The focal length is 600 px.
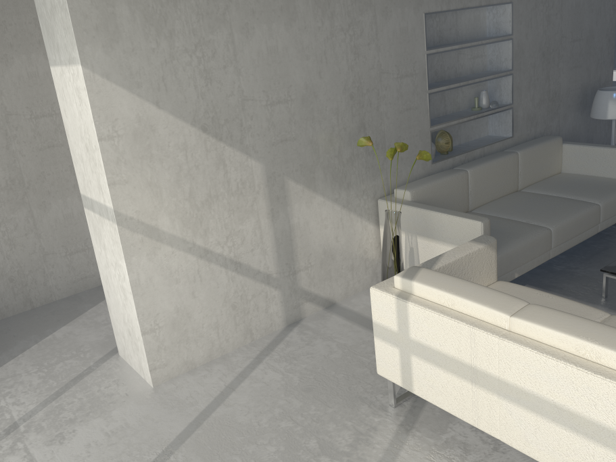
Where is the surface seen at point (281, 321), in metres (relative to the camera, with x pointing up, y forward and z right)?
(-0.54, 3.58, -0.16)

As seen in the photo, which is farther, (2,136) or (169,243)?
(2,136)

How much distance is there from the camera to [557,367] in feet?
6.38

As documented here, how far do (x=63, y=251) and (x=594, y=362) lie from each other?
3.62 metres

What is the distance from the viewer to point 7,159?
3974 mm

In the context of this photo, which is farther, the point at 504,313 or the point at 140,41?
the point at 140,41

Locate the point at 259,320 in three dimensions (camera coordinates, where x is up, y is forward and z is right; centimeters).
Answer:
(-52, 347, -28)

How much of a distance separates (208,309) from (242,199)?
0.62 metres

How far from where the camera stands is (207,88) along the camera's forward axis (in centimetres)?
298

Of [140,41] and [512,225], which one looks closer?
[140,41]

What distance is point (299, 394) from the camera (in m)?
2.93

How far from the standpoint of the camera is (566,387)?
1.94 m

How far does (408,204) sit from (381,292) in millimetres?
1203

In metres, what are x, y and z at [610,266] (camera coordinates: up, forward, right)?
(-0.20, 3.45, 1.73)

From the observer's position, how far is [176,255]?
3064 mm

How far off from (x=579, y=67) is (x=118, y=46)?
3.93 metres

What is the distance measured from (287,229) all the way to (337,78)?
93 cm

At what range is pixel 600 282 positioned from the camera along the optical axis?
12.1ft

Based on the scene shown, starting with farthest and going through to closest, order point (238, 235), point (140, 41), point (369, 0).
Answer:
point (369, 0) → point (238, 235) → point (140, 41)

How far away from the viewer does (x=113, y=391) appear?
314cm

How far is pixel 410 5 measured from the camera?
3.71 m

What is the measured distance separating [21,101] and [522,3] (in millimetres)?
3596

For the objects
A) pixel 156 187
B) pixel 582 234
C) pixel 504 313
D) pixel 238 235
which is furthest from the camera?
pixel 582 234
